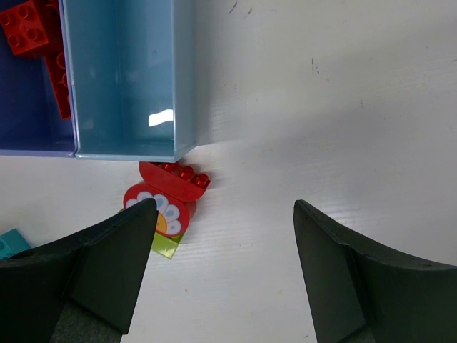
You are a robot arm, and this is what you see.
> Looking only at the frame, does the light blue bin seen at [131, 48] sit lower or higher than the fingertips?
Higher.
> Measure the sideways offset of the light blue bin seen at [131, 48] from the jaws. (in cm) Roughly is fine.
9 cm to the left.
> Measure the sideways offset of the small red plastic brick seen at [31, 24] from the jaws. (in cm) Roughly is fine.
15 cm to the left.
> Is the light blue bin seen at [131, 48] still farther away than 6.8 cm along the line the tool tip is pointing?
Yes.
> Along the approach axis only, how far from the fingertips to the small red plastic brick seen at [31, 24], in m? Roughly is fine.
0.14 m.
